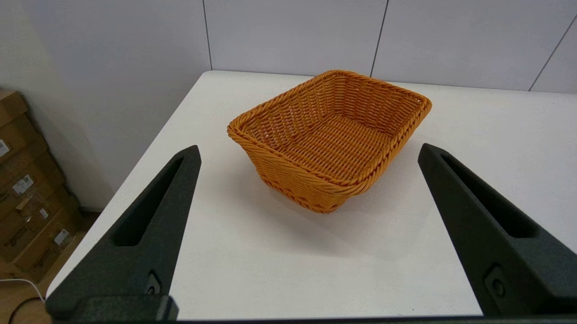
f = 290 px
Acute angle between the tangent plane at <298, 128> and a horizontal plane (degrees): 74
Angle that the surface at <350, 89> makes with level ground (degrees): 84
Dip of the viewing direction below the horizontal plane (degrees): 40
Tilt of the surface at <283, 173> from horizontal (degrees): 72
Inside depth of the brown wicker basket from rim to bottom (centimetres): 8.1
